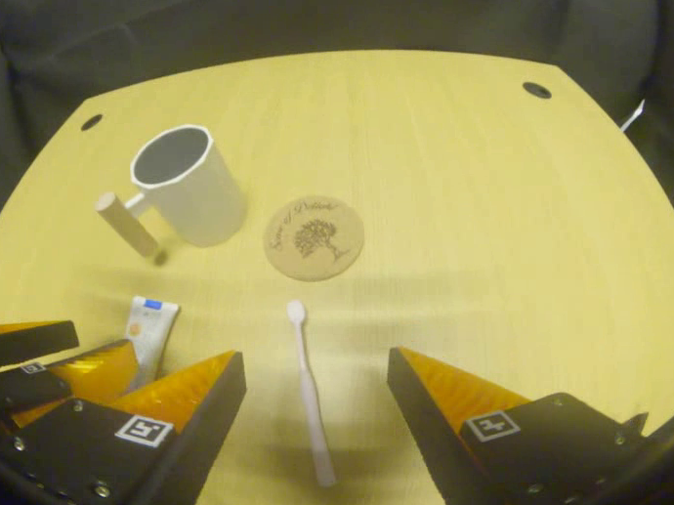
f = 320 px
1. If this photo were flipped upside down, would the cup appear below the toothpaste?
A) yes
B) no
A
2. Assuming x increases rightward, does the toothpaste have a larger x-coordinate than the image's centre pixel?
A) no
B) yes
A
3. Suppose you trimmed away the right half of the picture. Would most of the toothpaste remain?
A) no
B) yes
B
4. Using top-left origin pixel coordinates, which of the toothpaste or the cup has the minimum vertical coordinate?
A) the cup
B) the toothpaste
A
